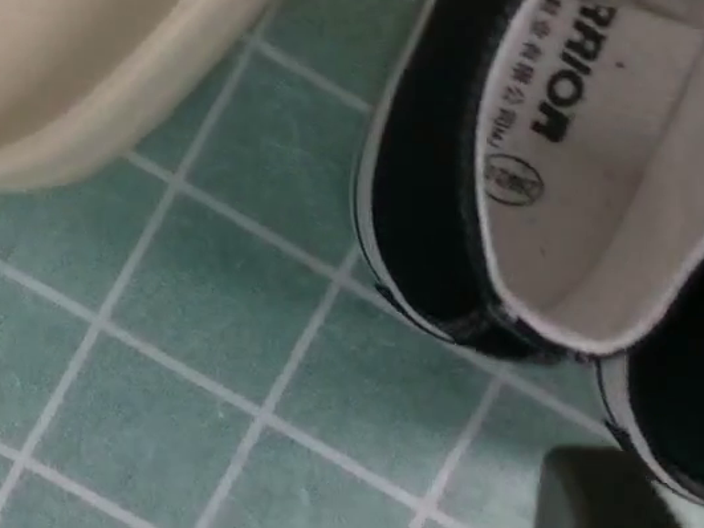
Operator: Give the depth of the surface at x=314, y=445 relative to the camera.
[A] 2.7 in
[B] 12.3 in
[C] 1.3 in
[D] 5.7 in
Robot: B
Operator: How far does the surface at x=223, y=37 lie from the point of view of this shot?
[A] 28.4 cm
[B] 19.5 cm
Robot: A
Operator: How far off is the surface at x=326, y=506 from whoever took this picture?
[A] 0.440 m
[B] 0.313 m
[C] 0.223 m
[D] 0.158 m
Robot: B
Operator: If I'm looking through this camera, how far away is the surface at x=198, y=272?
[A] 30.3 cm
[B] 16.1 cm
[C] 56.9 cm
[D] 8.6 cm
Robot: A
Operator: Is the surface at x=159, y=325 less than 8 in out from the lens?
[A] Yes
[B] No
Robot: B
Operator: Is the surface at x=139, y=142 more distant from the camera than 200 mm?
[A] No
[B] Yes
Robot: B
